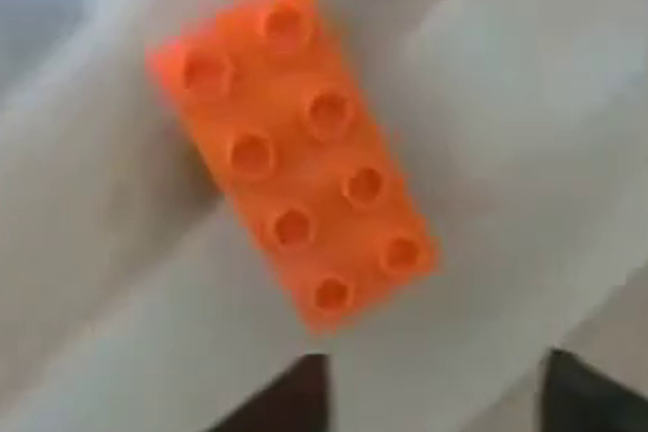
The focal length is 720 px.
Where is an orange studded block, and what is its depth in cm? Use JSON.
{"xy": [252, 72], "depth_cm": 13.0}
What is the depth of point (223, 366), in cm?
16.9
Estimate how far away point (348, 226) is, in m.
0.14
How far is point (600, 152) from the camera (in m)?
0.17
